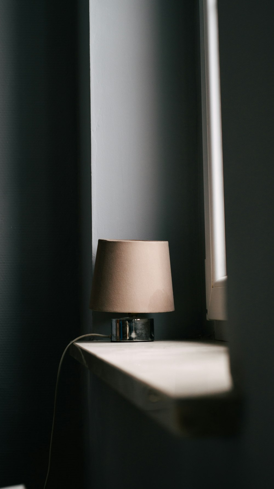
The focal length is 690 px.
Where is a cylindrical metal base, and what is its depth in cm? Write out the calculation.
Pixel: (132, 329)
Opposite edges: (111, 329), (154, 329)
Apparent size = 154 − 111 = 43 px
Physical size ≈ 10.2 cm
Depth = focal length × physical size ÷ apparent size = 690 × 10.2 ÷ 43 = 163.7 cm
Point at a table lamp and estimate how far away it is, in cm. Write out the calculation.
Pixel: (132, 285)
Opposite edges: (131, 239), (133, 340)
Apparent size = √((133 − 131)² + (340 − 239)²) = 101 px
Physical size ≈ 23.8 cm
Depth = focal length × physical size ÷ apparent size = 690 × 23.8 ÷ 101 = 162.6 cm
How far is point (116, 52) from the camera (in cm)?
189.6
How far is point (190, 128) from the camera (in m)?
1.901
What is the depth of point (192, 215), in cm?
187.1
